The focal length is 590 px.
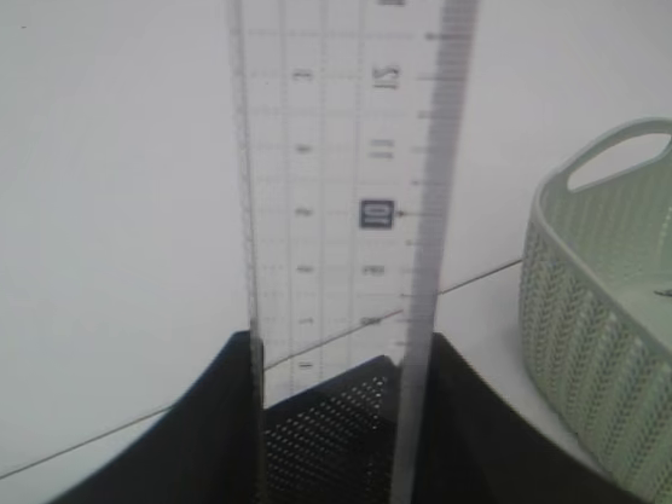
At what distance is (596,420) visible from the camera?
238 millimetres

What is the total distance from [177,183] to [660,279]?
0.296 m

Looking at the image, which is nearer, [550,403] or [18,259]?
[550,403]

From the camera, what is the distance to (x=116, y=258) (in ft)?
1.122

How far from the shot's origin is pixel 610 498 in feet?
0.224

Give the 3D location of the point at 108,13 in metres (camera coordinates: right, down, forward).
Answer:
(-0.229, -0.240, 0.588)

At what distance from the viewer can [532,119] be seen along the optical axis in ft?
1.511

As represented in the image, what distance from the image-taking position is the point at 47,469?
9.90 inches

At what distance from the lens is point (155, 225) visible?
36.3cm

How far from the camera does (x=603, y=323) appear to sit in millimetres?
212

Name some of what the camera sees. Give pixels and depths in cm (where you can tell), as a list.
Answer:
- clear ruler (351, 180)
- basket (617, 313): 20.4 cm
- black mesh pen holder (357, 445)

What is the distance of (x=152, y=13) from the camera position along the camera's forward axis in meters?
0.590

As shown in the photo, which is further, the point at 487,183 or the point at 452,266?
the point at 487,183

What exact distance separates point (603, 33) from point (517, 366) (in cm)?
42.4

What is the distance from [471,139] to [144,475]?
0.401 metres

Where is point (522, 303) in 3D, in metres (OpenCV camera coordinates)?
(0.082, 0.023, 0.265)

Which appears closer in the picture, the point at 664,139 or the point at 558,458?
the point at 558,458

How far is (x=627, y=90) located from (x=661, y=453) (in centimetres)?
37.5
